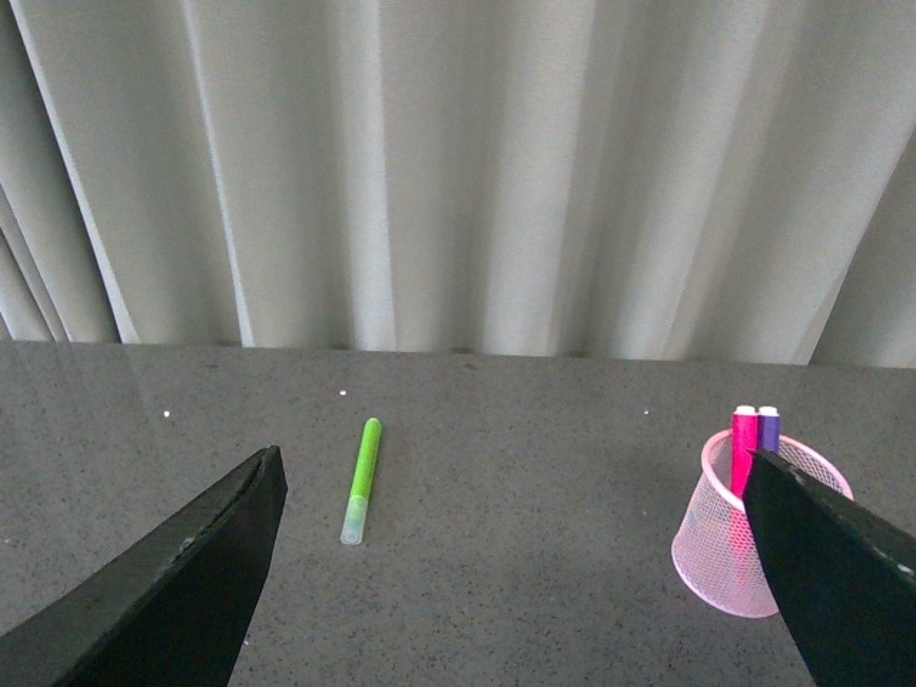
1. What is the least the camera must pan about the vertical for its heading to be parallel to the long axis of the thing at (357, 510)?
1 degree
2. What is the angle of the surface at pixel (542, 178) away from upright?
2 degrees
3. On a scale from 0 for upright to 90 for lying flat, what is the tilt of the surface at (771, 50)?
3 degrees
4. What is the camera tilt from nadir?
59 degrees
